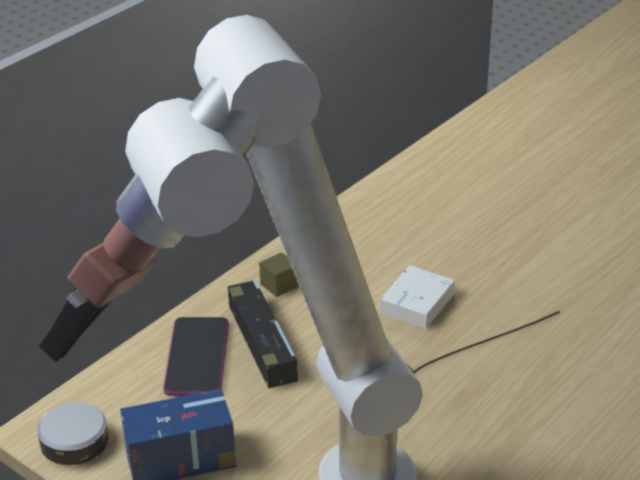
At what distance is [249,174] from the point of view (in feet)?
3.863

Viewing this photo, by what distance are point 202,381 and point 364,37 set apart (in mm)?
1036

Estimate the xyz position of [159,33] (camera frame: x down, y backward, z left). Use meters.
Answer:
(-0.327, -2.149, 0.255)

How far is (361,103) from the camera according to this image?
8.792 feet

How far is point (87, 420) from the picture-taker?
1.677 metres

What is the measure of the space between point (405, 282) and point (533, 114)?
561 millimetres

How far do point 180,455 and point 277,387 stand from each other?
0.201 metres

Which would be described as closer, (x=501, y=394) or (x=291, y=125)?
(x=291, y=125)

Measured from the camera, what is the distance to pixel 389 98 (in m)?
2.754

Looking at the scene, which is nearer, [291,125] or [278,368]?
[291,125]

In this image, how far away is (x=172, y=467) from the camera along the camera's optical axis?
1.627 metres

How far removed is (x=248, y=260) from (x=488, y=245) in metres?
0.359

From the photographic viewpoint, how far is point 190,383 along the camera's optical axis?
5.806 feet

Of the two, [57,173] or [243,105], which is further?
[57,173]

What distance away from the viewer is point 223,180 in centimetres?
117.0

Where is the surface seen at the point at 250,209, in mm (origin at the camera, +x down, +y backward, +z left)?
(-57, -2521, 129)

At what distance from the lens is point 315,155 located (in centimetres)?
128.8
